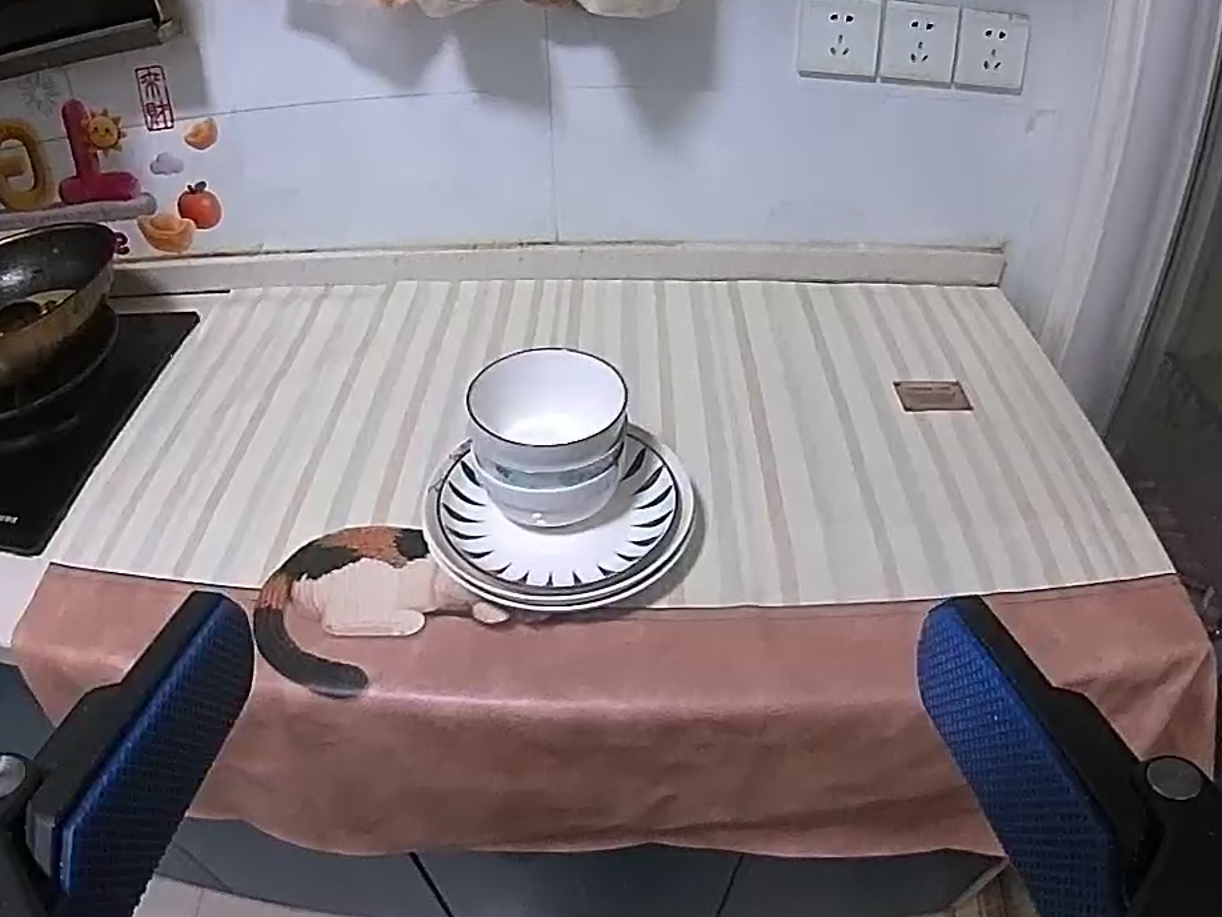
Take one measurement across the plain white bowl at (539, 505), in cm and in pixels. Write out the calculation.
Real span ≈ 9.2 cm
Edges: (484, 489), (615, 492)
Span in the image = √((615 − 484)² + (492 − 489)²) = 131 px
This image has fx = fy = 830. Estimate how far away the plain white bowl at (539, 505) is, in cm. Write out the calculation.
Depth = focal length × real span ÷ span in the image = 830 × 9.2 ÷ 131 = 58.3 cm
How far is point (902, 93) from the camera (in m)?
0.816
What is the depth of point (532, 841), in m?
0.593
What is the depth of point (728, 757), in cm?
52.1
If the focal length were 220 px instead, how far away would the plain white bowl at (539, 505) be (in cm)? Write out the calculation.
Depth = focal length × real span ÷ span in the image = 220 × 9.2 ÷ 131 = 15.5 cm
